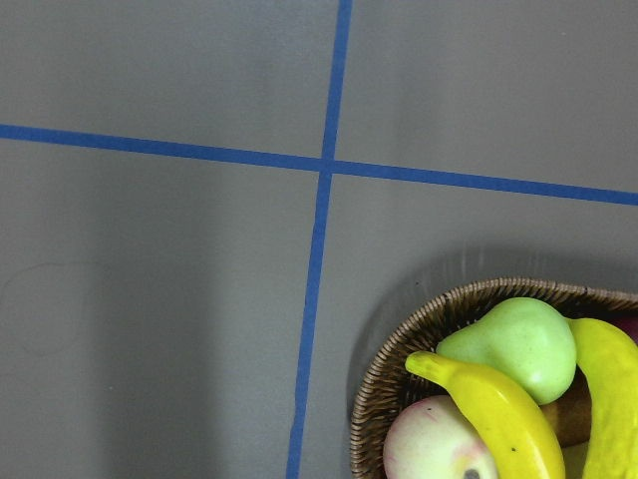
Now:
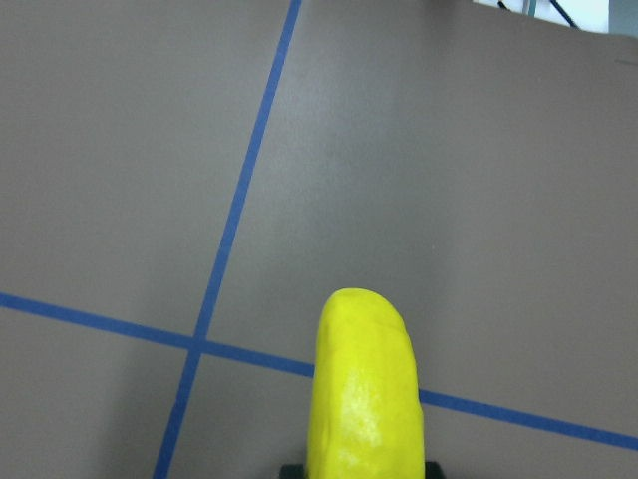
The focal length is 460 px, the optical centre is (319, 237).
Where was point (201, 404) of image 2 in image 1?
[337, 223]
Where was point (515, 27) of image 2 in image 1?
out of view
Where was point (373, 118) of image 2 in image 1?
out of view
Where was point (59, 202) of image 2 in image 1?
[135, 23]
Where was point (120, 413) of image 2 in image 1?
[260, 240]
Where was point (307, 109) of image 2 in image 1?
out of view
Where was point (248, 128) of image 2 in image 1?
out of view
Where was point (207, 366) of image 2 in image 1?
[336, 186]
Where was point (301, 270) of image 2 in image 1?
[417, 74]
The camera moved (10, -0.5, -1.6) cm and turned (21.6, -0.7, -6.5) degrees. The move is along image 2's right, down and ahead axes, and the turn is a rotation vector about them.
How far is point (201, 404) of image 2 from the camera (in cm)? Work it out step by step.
In image 1: (337, 223)
Lens distortion: small
Without the rotation = (337, 223) rotated by (-21.6, 0.7, 6.5) degrees = (335, 405)
Parallax in x = 335 − 201 = 134 px
Pixels from centre = 335 − 319 = 16 px
Depth = (focal length × move right − pixels from centre × move ahead) ÷ parallax = (460 × 10 − 16 × (-1.6)) ÷ 134 = (4600 − (-25.6)) ÷ 134 = 4625.6 ÷ 134 = 34.5 cm
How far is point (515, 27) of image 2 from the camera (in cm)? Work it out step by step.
In image 1: out of view, so can't triangulate
Depth ≈ 48.6 cm
